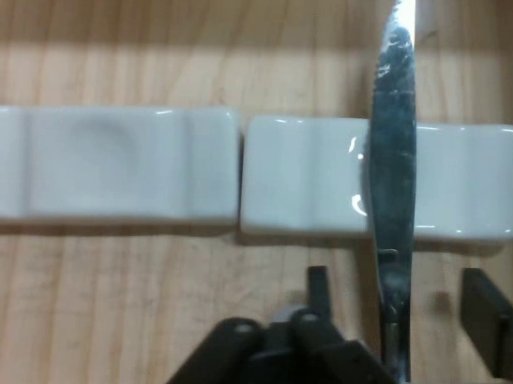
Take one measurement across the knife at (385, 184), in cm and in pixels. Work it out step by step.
Real size ≈ 1.7 cm
Endpoints: (369, 184), (414, 184)
Apparent size = 414 - 369 = 45 px
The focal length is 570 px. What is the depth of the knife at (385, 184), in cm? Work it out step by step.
Distance from the camera = focal length × real size / apparent size = 570 × 1.7 / 45 = 21.5 cm
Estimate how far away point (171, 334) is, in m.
0.222
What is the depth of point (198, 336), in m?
0.221
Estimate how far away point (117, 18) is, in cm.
25.2
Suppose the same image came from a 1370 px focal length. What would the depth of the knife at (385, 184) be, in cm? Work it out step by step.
Distance from the camera = focal length × real size / apparent size = 1370 × 1.7 / 45 = 51.8 cm
